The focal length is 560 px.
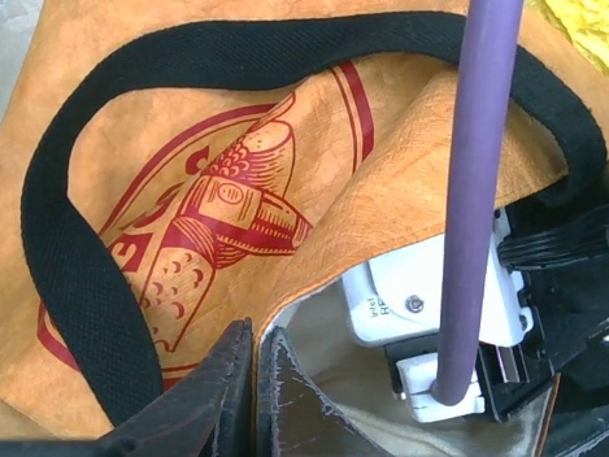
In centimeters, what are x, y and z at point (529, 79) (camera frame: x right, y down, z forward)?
(6.6, -4.3, 16.6)

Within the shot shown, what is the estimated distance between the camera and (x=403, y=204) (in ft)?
0.522

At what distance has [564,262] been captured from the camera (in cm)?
19.1

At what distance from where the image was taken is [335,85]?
0.202m

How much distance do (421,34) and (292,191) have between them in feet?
0.219

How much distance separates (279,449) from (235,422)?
0.92 inches

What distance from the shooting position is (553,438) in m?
0.406

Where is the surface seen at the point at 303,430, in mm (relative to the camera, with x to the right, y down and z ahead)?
(0, 29, 79)

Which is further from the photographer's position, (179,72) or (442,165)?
(179,72)

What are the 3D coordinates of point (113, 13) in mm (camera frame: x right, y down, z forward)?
(-87, -98, 254)

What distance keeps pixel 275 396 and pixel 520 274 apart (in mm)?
134

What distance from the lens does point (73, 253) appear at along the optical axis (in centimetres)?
19.6

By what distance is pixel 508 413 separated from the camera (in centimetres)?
20.2

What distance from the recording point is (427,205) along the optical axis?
0.523 feet

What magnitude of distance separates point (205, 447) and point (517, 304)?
0.511 feet

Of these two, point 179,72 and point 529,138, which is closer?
point 529,138

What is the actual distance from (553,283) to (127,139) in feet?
0.574

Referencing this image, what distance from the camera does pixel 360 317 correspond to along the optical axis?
16.6 cm

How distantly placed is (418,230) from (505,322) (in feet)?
0.200

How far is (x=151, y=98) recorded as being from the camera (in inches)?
9.08
